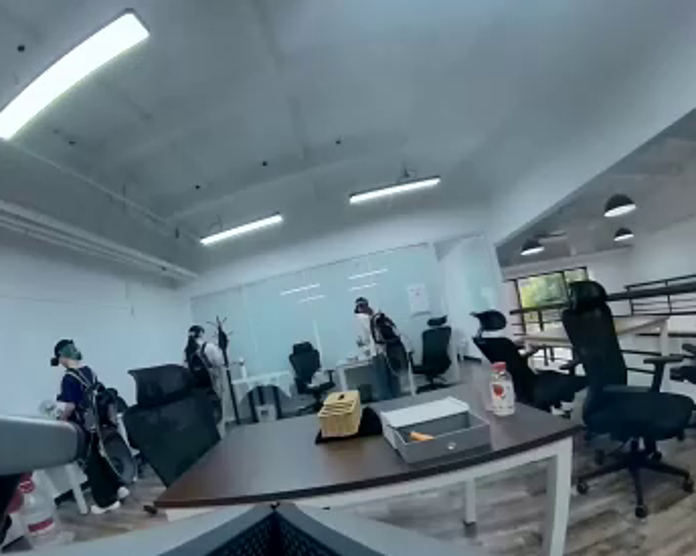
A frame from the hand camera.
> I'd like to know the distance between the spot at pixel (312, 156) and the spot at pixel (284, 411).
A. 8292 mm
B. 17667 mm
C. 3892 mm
C.
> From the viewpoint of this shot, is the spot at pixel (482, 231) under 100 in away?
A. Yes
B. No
B.
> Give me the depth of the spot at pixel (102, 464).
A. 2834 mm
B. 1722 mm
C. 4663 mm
B.
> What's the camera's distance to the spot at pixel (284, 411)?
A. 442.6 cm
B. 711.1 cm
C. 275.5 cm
A.
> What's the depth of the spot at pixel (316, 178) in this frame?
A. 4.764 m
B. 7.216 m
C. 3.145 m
A.
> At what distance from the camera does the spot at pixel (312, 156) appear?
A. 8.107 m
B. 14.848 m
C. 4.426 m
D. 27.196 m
C.
